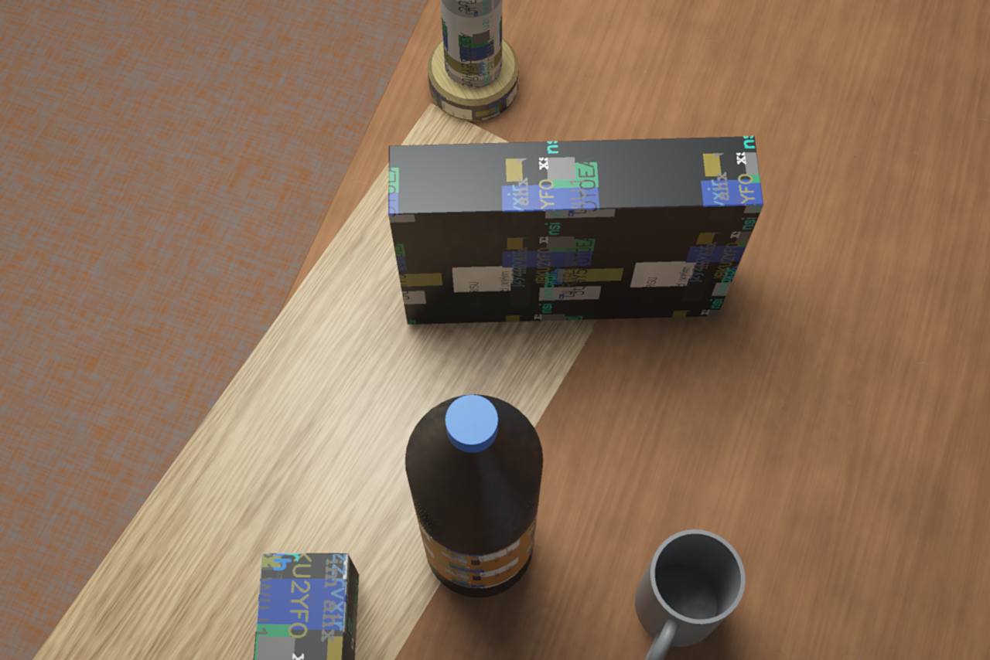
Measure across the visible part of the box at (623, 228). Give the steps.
Actual span ≈ 27.1 cm
Opposite edges: (392, 235), (754, 225)
Apparent span = √((754 − 392)² + (235 − 225)²) = 362 px
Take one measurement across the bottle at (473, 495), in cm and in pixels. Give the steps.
Actual span ≈ 8.2 cm
Opposite edges: (415, 510), (540, 480)
Apparent span = √((540 − 415)² + (510 − 480)²) = 129 px
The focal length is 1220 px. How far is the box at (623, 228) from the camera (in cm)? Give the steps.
Depth = focal length × actual span ÷ apparent span = 1220 × 27.1 ÷ 362 = 91.3 cm
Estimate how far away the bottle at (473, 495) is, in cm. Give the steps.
Depth = focal length × actual span ÷ apparent span = 1220 × 8.2 ÷ 129 = 77.6 cm
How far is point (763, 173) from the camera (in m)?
1.121
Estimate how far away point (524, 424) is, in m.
0.768
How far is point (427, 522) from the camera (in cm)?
79.5
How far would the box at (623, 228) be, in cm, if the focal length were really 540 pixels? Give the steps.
Depth = focal length × actual span ÷ apparent span = 540 × 27.1 ÷ 362 = 40.4 cm
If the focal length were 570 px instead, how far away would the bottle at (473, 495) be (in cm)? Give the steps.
Depth = focal length × actual span ÷ apparent span = 570 × 8.2 ÷ 129 = 36.2 cm
